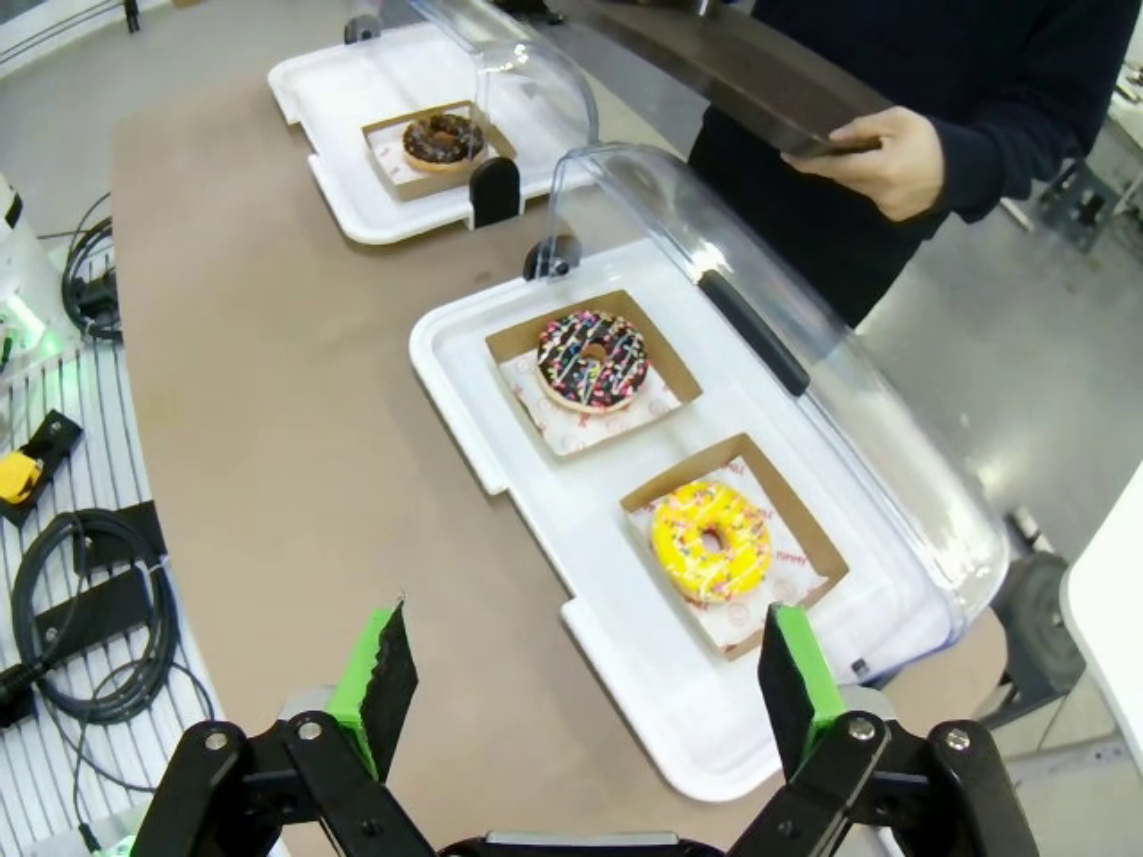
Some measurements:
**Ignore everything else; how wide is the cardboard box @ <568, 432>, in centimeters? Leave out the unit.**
13.8

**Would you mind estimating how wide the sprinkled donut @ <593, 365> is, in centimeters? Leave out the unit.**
9.0

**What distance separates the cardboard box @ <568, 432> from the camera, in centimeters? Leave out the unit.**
52.2

